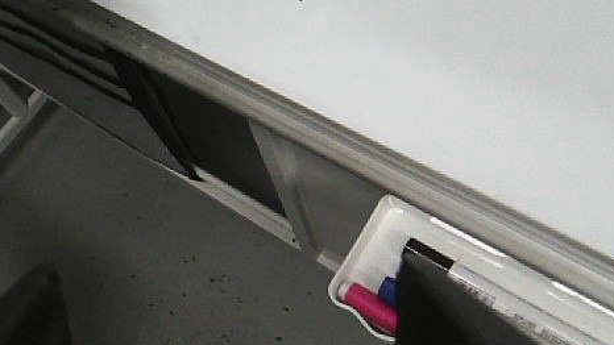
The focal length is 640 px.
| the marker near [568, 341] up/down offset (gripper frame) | Down 0.176 meters. |
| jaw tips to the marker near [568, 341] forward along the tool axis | 0.212 meters. |
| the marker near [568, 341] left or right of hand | Right. |
